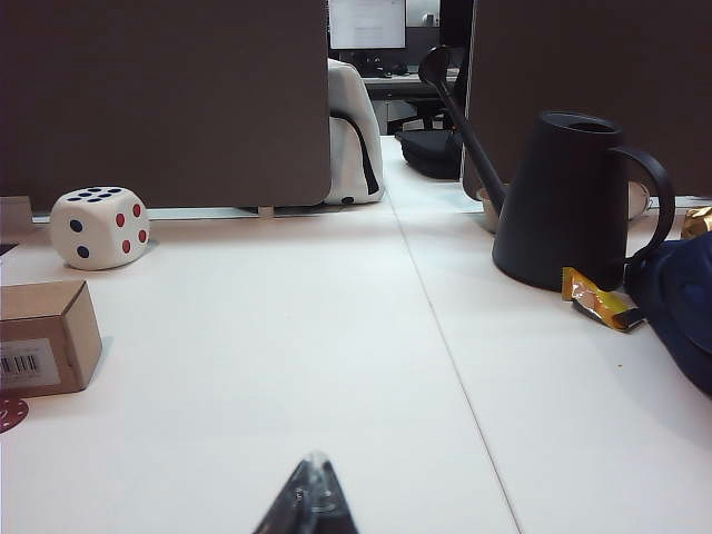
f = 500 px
- which of the spot at pixel (x=121, y=243) and the spot at pixel (x=639, y=483) does the camera see from farther away
- The spot at pixel (x=121, y=243).
- Which would the camera see as farther away: the spot at pixel (x=92, y=319) or the spot at pixel (x=13, y=320)?
- The spot at pixel (x=92, y=319).
- depth from camera for the spot at pixel (x=681, y=439)
- 34.1 cm.
